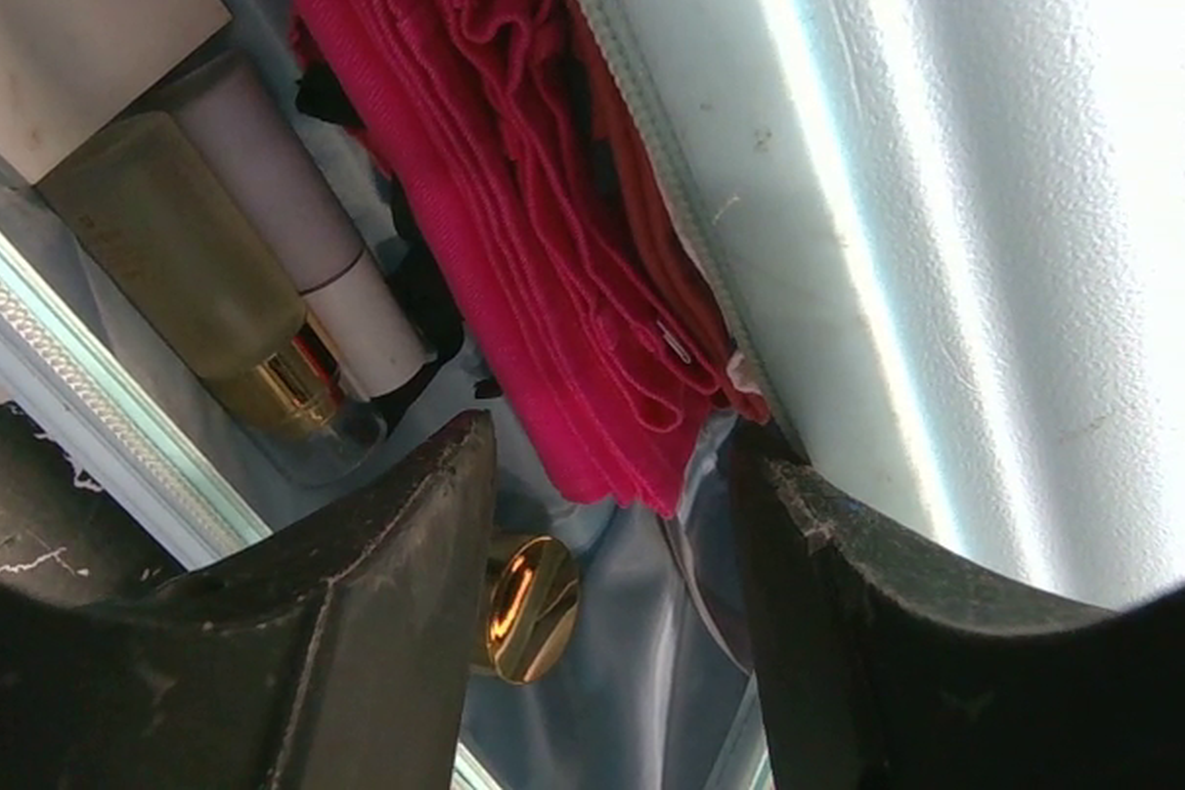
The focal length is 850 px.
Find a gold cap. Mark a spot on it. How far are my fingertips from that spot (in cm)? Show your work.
Where the fingertips would meet: pixel (608, 429), depth ~ 14.9 cm
Gold cap: pixel (530, 593), depth ~ 32.1 cm
Ahead = object depth - fingertip depth = 32.1 - 14.9 = 17.2 cm
Right of the fingertips ~ -3.2 cm
Down from the fingertips ~ 8.3 cm
Total distance = sqrt(ahead**2 + right**2 + down**2) = sqrt(17.2**2 + (-3.2)**2 + 8.3**2) = 19.4 cm
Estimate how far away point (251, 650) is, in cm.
5.4
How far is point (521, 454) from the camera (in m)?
0.347
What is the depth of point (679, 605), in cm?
36.7
